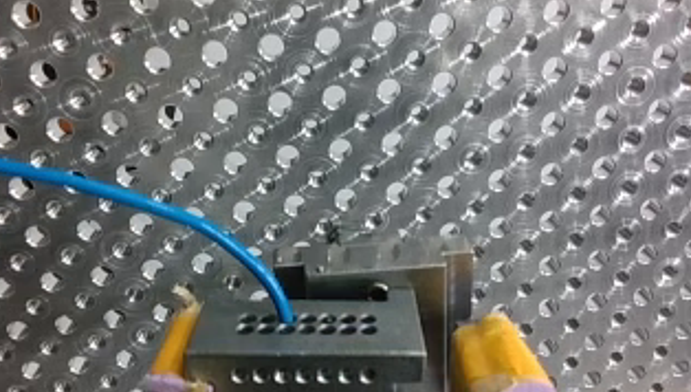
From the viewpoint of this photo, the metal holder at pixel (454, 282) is 5.1 in away.
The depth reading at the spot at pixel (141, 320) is 10.7 in.
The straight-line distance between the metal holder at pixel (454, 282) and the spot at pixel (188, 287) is 6.4 in.
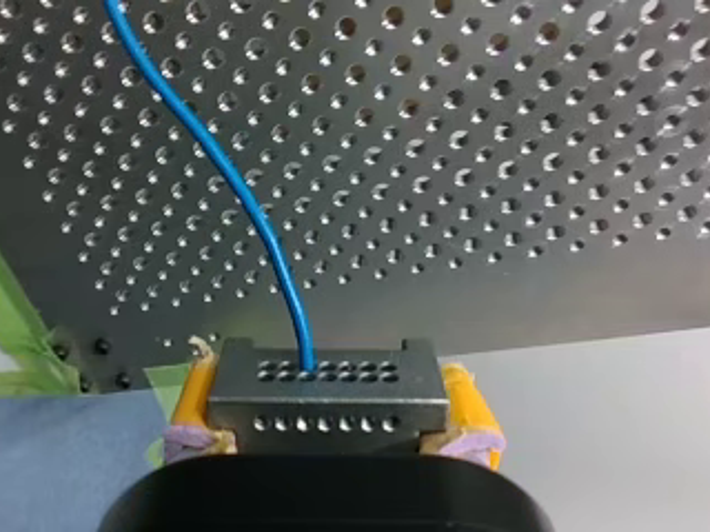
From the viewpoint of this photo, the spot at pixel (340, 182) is 13.0 in away.
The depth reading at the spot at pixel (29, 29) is 11.5 in.
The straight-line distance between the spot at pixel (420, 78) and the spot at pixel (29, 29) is 6.8 in.
